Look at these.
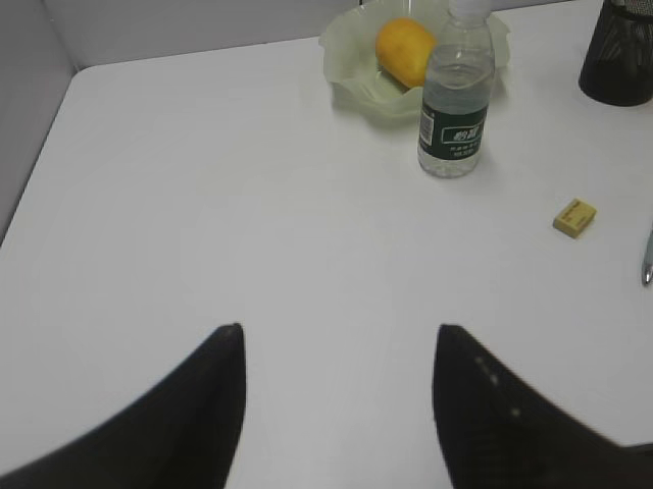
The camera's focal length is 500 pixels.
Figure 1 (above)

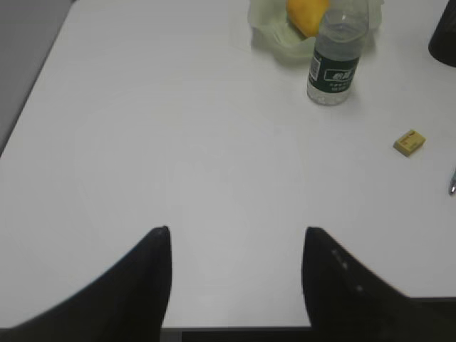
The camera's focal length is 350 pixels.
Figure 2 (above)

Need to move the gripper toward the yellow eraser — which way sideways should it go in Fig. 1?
Right
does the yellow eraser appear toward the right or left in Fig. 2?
Right
